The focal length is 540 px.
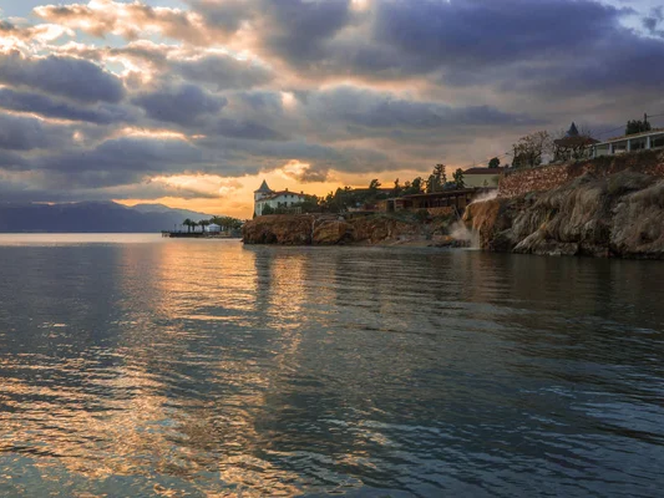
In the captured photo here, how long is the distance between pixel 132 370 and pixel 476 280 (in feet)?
94.9

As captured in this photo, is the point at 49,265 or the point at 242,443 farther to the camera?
the point at 49,265

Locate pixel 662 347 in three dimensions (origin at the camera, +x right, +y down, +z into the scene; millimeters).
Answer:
(10133, 3043, 16590)

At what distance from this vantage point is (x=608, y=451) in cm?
897

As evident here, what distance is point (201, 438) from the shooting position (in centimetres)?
953

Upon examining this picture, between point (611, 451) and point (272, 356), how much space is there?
9451mm

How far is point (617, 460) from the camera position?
865 centimetres

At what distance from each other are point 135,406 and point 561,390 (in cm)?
942

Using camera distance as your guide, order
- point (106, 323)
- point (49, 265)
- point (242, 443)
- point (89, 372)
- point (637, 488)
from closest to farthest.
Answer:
point (637, 488) < point (242, 443) < point (89, 372) < point (106, 323) < point (49, 265)

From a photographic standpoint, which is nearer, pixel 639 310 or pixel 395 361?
pixel 395 361

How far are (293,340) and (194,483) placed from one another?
34.3 ft

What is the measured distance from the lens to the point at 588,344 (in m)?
17.2

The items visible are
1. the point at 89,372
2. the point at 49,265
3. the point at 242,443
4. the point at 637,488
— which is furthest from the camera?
the point at 49,265

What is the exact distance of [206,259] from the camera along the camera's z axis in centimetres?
7423

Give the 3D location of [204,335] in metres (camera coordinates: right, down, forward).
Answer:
(-4.54, 3.10, 19.29)

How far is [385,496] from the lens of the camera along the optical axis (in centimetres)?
751

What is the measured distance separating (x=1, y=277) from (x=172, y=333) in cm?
3230

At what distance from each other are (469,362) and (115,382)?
30.4ft

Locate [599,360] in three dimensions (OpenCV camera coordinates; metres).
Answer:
(7.49, 3.12, 15.11)

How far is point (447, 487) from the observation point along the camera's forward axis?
777 centimetres

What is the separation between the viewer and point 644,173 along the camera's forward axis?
240 ft

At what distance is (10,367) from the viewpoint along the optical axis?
14.8 m

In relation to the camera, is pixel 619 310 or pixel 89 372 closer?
pixel 89 372
